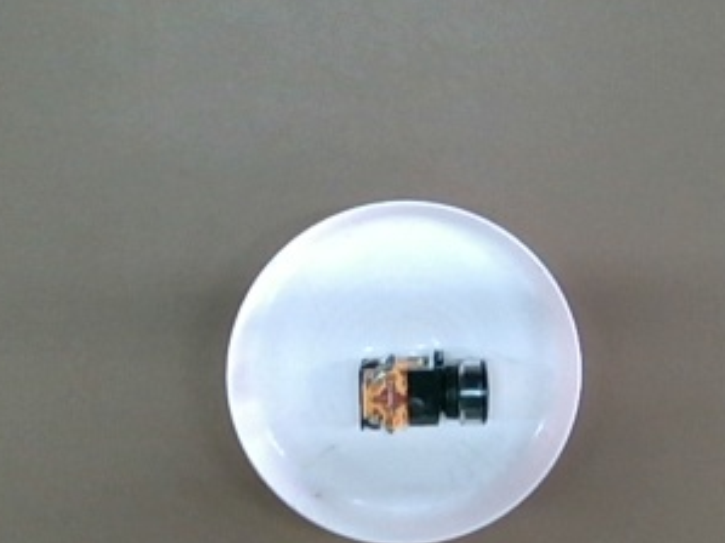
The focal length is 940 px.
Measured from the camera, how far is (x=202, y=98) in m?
0.487

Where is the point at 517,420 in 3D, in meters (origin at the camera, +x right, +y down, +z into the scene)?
(0.085, 0.081, 0.502)

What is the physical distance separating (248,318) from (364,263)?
6.6cm

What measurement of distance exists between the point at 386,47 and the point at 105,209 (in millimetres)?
165

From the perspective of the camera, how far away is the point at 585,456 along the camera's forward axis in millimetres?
510

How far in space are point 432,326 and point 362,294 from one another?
0.041 meters

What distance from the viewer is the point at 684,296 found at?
0.499 meters

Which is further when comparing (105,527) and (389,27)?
(105,527)

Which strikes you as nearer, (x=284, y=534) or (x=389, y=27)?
(x=389, y=27)

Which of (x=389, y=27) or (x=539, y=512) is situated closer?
(x=389, y=27)

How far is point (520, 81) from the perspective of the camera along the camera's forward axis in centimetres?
48.5

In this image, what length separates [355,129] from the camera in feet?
1.604

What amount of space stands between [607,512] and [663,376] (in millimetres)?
84

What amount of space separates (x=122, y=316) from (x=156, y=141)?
3.61 inches

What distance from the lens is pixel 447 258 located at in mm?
490

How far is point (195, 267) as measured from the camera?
1.634 ft

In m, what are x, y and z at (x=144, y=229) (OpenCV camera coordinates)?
(-0.111, -0.021, 0.496)

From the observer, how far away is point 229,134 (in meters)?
0.489

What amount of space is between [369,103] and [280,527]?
0.234 metres

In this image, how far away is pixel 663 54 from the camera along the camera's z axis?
1.584 ft

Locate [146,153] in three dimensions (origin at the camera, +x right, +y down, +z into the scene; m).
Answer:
(-0.108, -0.058, 0.491)
